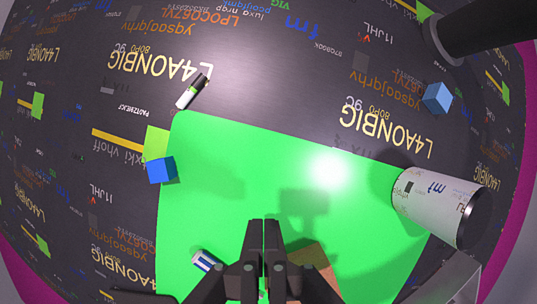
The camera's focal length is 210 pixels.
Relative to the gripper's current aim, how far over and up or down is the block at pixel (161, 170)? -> 10.5 cm to the left, then 3.8 cm up
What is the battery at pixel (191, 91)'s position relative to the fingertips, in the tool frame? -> 7.6 cm to the left, then 11.8 cm up, then 6.5 cm forward
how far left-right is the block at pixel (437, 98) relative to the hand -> 21.8 cm to the right
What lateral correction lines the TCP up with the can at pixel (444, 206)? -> 16.7 cm to the right
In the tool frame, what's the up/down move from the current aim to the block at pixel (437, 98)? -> 12.3 cm up
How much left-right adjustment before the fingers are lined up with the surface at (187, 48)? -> 8.7 cm to the left
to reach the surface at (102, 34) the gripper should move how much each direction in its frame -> 23.3 cm to the left, then 22.3 cm up, then 7.5 cm forward
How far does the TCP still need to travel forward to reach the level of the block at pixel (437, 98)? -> Around 5.1 cm
